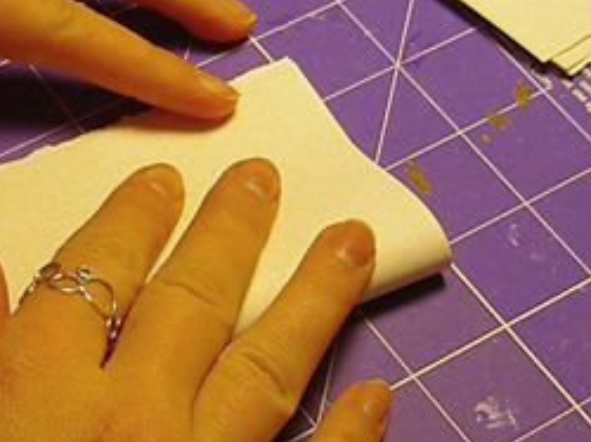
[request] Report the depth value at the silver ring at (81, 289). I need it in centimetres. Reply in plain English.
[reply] The estimated depth of the silver ring at (81, 289) from the camera is 33.4 centimetres.
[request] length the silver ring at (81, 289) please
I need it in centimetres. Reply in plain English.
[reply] The estimate for the length of the silver ring at (81, 289) is 1.8 centimetres.
